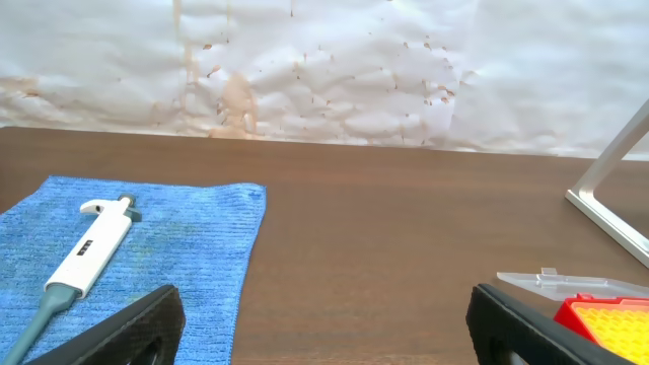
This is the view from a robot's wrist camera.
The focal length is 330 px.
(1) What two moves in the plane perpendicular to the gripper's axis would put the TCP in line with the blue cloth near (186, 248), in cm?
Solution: Left: 15.1 centimeters and down: 14.1 centimeters
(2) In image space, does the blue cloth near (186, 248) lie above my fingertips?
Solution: Yes
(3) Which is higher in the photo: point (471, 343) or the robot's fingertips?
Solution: The robot's fingertips
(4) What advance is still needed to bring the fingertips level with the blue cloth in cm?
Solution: 19.8 centimeters
